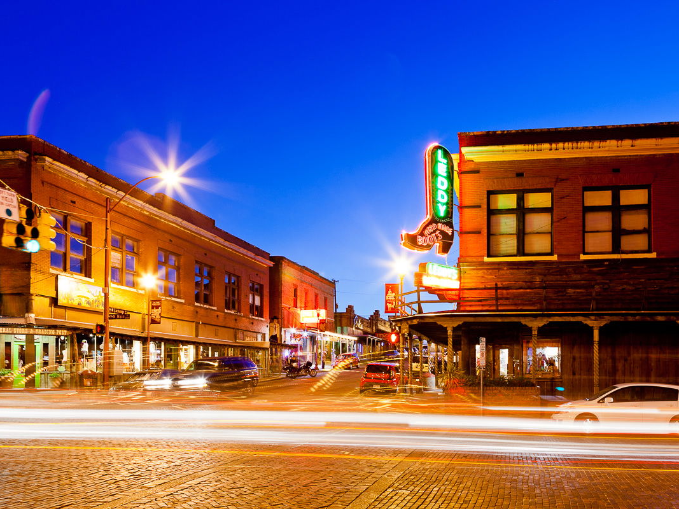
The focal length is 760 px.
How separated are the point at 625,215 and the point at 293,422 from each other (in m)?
16.2

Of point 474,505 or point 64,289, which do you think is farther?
point 64,289

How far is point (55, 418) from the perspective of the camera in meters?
19.6

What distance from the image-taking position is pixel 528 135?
29.4 meters

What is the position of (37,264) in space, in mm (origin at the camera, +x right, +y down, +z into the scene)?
(-12889, 422, 32272)

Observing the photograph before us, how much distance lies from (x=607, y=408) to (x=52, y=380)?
24543 millimetres

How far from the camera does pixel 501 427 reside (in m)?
18.4

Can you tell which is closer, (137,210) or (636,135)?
(636,135)

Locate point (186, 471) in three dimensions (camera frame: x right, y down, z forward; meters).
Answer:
(-2.28, 3.25, 11.31)

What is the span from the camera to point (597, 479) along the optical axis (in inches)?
433

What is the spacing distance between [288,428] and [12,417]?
7.59 metres

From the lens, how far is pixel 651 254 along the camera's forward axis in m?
27.7

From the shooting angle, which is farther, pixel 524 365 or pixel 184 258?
pixel 184 258

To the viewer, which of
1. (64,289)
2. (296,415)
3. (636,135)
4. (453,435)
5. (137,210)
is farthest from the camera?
(137,210)

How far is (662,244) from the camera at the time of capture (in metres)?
27.8

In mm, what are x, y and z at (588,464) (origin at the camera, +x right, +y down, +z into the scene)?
(4076, 3436, 12492)

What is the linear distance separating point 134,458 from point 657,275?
21.5 metres

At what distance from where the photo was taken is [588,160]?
1124 inches

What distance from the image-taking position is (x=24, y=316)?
3163 cm

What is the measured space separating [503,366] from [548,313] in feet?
23.8

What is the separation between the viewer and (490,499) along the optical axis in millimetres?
9549

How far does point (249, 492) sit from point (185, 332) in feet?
132

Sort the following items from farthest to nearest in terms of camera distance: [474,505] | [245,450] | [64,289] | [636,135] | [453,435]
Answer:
[64,289] > [636,135] > [453,435] > [245,450] > [474,505]
